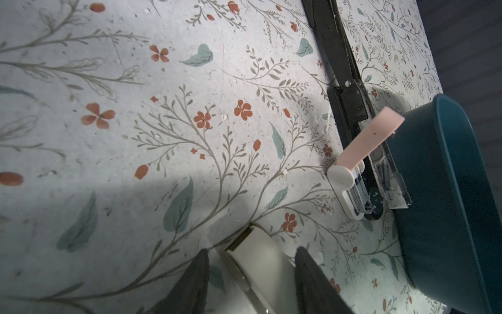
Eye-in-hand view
The approach depth from the fingertips to the teal bin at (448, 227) is about 76 millimetres.
The arm's lateral step to align the jaws with the teal bin is 219 millimetres to the right.
